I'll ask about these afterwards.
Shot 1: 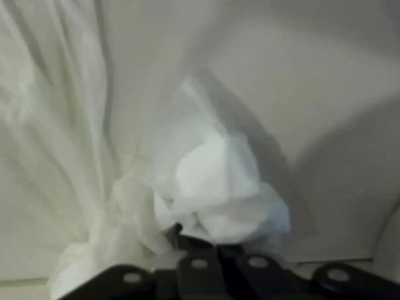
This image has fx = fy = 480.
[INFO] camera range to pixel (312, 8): 15cm
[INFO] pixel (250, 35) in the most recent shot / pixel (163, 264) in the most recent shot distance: 8cm
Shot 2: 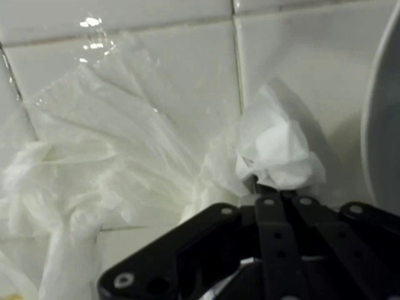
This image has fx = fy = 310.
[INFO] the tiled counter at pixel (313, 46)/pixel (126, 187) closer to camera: the tiled counter at pixel (313, 46)
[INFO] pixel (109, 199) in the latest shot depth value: 19cm
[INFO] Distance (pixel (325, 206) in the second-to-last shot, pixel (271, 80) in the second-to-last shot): 5cm
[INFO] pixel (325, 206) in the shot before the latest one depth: 18cm
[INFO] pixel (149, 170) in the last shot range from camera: 18cm
